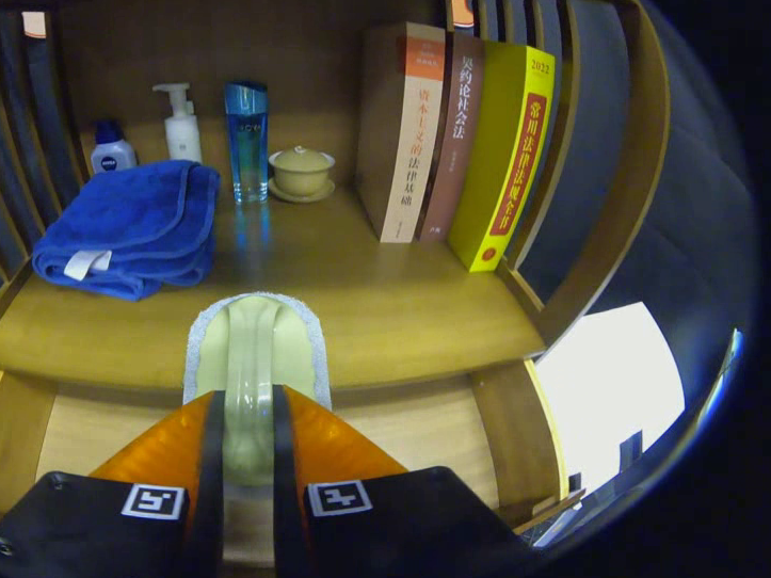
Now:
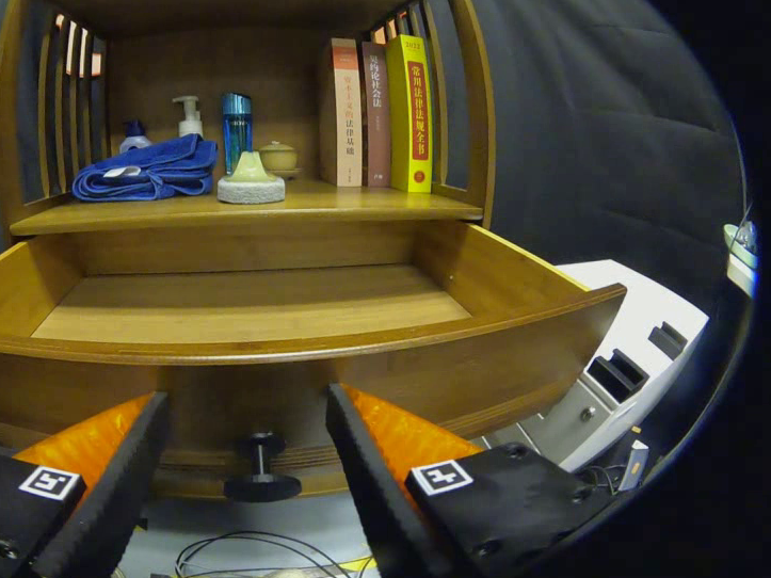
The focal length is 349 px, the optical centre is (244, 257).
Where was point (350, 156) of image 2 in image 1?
[405, 206]
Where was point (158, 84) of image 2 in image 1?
[131, 63]
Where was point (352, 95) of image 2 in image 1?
[426, 120]
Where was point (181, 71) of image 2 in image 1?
[164, 44]
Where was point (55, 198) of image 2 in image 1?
[15, 281]
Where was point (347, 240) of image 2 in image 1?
hidden
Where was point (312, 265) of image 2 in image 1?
hidden
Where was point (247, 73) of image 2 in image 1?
[263, 44]
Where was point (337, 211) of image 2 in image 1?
[375, 381]
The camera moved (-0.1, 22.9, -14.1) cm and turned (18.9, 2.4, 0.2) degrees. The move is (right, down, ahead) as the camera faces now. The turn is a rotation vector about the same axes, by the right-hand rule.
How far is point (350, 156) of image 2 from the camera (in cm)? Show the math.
Match in image 1: (405, 206)
Lens distortion: too large to triangulate
Depth by eye: about 49.5 cm
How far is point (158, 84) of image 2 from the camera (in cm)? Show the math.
Match in image 1: (131, 63)
Lens distortion: too large to triangulate
Depth by eye: about 59.9 cm
